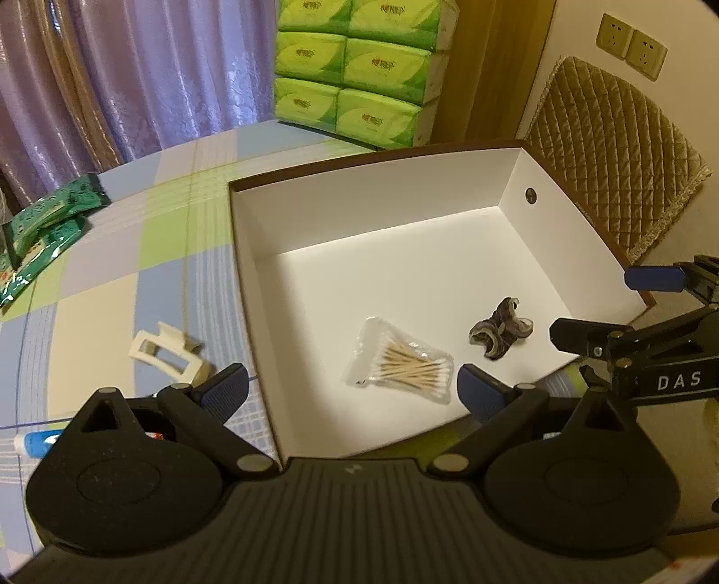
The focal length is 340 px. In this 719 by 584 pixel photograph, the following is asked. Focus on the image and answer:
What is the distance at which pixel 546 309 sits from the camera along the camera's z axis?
0.348 m

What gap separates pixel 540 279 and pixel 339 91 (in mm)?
390

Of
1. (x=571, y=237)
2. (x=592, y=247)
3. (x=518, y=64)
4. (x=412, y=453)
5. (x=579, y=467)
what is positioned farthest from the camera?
(x=518, y=64)

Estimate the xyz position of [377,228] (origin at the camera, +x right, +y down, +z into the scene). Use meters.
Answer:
(0.029, -0.070, 0.398)

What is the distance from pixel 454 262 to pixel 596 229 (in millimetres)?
171

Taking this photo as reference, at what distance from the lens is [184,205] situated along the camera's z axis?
0.429 metres

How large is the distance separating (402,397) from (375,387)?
2.7 cm

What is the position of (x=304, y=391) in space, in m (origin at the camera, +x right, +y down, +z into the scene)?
(-0.045, 0.095, 0.295)

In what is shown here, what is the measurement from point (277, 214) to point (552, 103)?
689 mm

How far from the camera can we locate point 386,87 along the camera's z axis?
41.6 centimetres

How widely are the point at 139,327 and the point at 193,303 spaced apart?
0.237 ft

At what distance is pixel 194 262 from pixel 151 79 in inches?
46.49

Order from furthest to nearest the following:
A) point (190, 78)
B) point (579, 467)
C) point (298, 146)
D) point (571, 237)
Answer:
point (190, 78) > point (298, 146) > point (571, 237) > point (579, 467)

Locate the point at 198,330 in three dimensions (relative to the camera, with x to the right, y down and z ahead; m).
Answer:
(-0.163, 0.046, 0.326)

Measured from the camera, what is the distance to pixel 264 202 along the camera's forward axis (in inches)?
12.21

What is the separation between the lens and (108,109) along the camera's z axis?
3.030 ft

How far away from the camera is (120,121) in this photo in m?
1.002

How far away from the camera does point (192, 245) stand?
389 mm

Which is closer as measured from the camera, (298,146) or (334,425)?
(334,425)

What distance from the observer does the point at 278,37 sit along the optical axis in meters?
0.426

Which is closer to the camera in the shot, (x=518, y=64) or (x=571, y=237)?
(x=571, y=237)

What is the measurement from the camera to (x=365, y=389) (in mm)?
296

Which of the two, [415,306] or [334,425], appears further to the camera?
[415,306]
